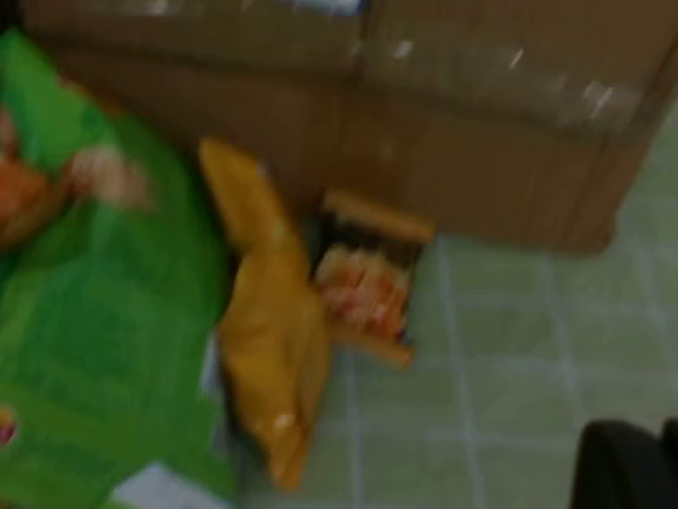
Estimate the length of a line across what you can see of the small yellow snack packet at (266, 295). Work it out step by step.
Physical size ≈ 15.1 cm
Edge pixels: (245, 155), (295, 488)
Apparent size = √((295 − 245)² + (488 − 155)²) = 337 px
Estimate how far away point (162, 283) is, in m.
0.403
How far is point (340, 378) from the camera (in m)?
0.488
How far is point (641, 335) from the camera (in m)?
0.526
